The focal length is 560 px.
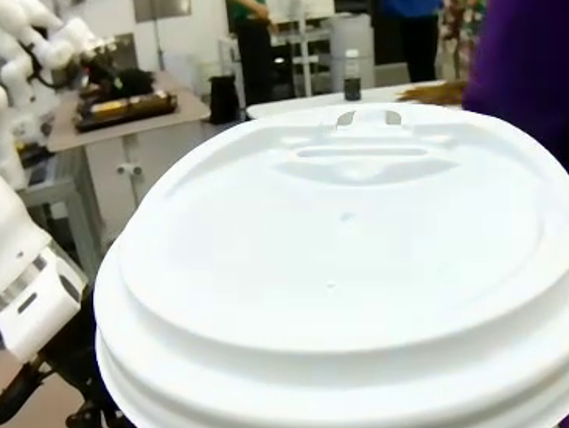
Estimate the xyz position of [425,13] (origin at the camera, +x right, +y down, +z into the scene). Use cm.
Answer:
(108.1, -159.8, 420.1)

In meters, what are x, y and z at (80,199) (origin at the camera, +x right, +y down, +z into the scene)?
(-0.760, -0.058, 2.018)

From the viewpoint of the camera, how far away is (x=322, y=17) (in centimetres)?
511.3

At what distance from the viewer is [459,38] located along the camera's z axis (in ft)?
7.704

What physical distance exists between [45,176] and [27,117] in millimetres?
848

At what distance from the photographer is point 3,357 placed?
2.662 ft

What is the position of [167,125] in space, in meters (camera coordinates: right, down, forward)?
(-0.410, -0.309, 1.937)

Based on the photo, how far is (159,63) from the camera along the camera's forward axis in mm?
5990

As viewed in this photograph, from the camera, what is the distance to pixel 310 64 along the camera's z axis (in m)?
5.081

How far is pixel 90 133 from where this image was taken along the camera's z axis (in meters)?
1.956

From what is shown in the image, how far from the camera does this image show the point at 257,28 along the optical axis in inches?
173.03

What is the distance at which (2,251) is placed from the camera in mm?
419

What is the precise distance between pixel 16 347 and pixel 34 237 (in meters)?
0.102

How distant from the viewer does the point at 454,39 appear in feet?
7.837
